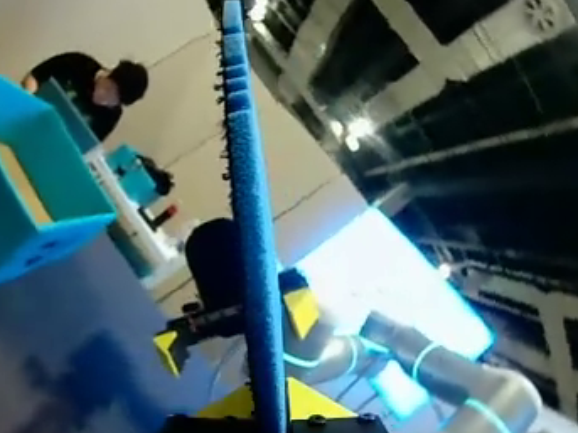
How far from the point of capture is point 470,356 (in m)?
1.546

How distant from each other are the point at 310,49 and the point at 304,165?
13.407 ft

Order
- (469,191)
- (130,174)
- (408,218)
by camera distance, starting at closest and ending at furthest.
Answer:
(130,174)
(469,191)
(408,218)

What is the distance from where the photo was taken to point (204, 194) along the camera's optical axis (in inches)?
94.08

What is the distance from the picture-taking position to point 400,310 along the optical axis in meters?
1.749

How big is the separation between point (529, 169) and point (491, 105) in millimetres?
943

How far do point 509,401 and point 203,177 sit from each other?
228.1 centimetres

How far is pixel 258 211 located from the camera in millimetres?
79

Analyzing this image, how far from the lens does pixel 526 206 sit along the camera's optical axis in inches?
162.59

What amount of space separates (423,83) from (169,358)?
15.700ft

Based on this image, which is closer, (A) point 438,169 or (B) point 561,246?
(B) point 561,246

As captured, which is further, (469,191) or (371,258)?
(469,191)

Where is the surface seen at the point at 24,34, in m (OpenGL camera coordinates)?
(-1.636, 1.200, -1.568)

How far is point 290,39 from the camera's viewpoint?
5914 millimetres

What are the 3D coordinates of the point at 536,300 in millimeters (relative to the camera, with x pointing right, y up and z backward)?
(4033, -1267, -4641)

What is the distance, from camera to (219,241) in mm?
327

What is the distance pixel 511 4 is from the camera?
2.563 m

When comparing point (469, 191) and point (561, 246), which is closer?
point (561, 246)

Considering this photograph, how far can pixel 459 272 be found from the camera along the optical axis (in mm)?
5951

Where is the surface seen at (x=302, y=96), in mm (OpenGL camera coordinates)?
(267, 2283, -6533)

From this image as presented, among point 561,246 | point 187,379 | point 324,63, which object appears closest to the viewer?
point 187,379

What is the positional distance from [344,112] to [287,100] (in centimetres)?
128.1

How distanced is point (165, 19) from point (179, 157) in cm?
109.8
